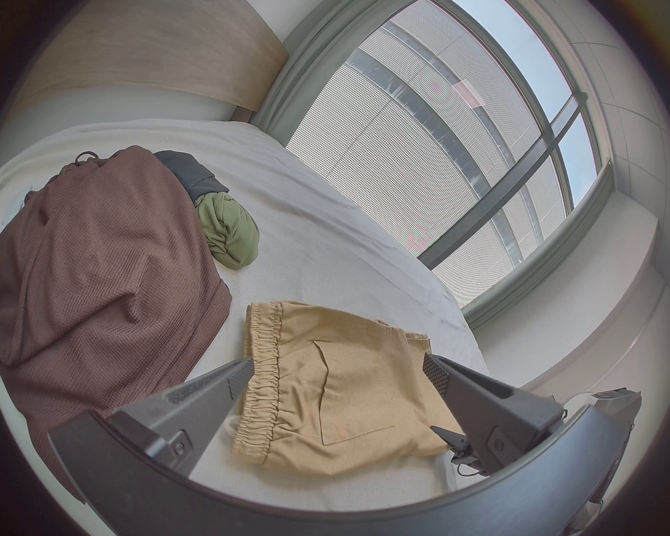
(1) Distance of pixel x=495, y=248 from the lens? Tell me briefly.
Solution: I'd say 122.5 cm.
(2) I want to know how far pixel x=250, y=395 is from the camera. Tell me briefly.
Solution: 12.5 cm from the camera.
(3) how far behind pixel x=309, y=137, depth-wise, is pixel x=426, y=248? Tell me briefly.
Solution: That's about 44.3 cm.
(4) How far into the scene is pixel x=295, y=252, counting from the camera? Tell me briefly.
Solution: I'd say 34.8 cm.
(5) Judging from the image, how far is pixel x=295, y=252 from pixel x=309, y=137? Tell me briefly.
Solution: Straight line: 100.8 cm.
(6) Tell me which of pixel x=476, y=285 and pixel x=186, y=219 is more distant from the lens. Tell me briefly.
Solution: My answer is pixel x=476, y=285.
